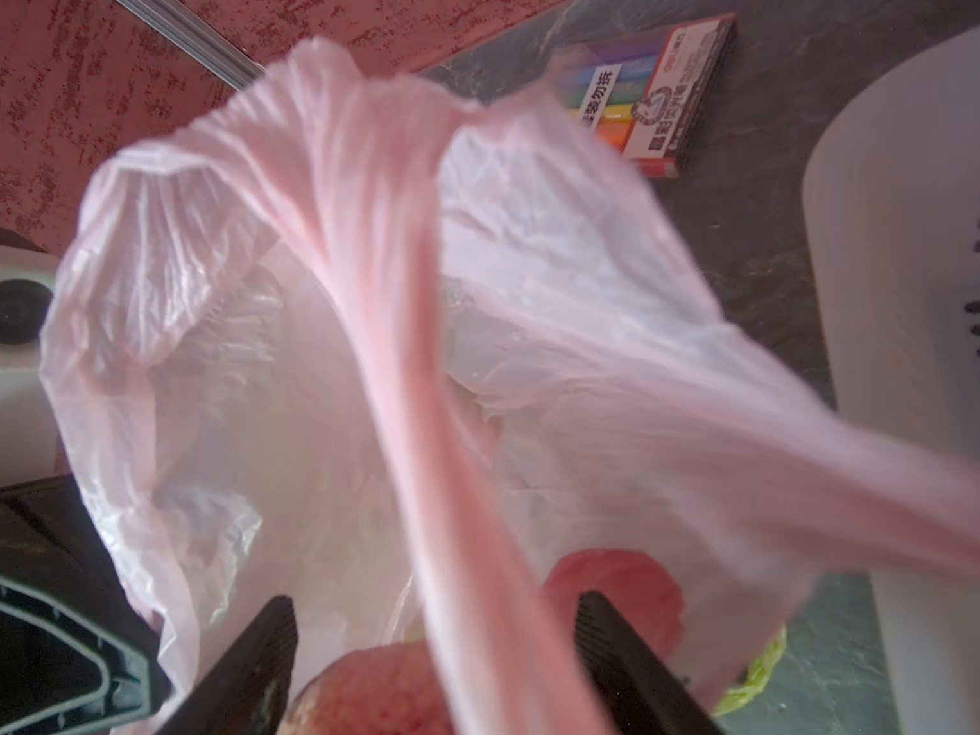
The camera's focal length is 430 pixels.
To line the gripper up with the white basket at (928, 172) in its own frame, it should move 15.6 cm right and 8.1 cm up.
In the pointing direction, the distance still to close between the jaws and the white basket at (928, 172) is 8.6 cm.
